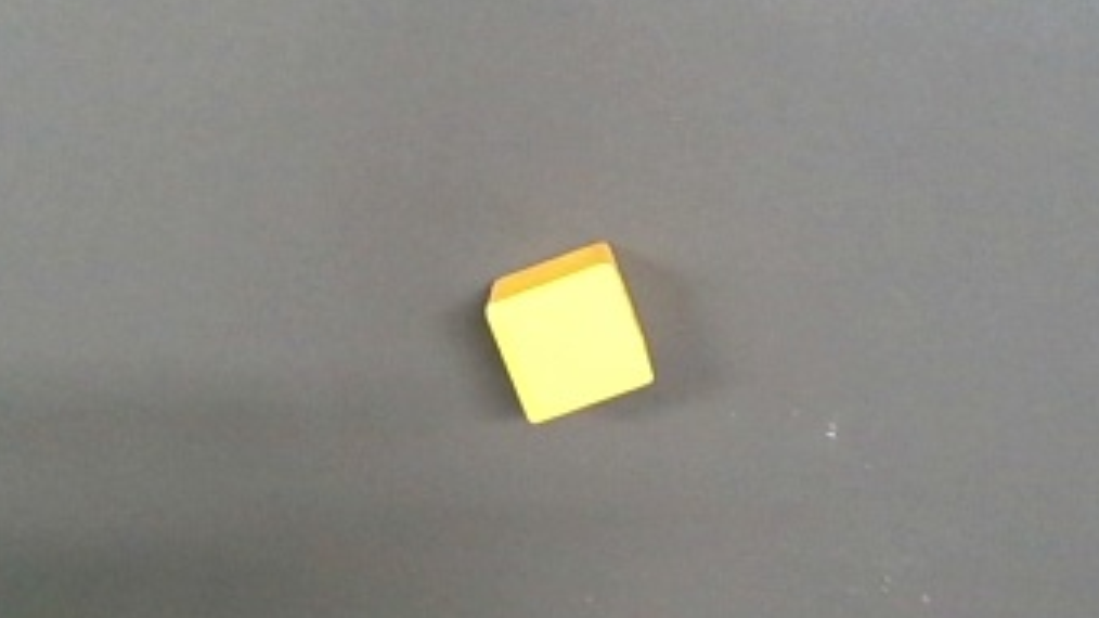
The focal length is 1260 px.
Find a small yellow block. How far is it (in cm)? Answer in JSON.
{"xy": [567, 330], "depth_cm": 47.2}
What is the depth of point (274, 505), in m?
0.543
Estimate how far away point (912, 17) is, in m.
0.488
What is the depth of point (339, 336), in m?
0.524
